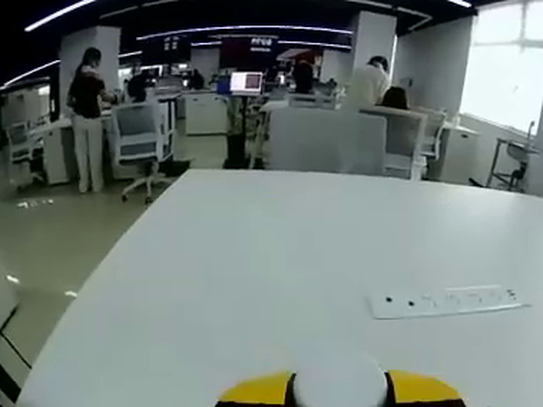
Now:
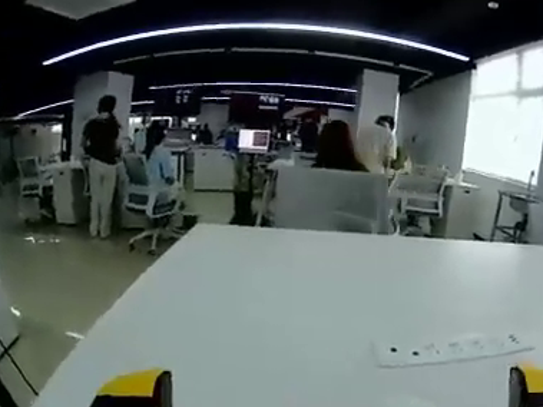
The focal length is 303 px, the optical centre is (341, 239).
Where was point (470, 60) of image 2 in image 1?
[472, 7]
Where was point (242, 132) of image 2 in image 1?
[234, 75]
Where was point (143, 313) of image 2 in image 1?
[134, 270]
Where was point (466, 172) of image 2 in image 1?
[463, 117]
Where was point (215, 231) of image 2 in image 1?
[207, 178]
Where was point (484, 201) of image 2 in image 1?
[482, 146]
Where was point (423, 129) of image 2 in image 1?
[421, 72]
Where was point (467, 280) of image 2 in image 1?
[465, 228]
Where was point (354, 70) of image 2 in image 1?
[350, 12]
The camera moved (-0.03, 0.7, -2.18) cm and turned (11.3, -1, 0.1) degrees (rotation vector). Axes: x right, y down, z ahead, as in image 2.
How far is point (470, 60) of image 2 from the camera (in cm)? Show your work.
Same point in image 1: (472, 7)
Lens distortion: too large to triangulate
Depth by eye ≈ 370.8 cm
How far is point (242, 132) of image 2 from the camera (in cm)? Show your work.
Same point in image 1: (234, 75)
Lens distortion: too large to triangulate
Depth by eye ≈ 319.5 cm
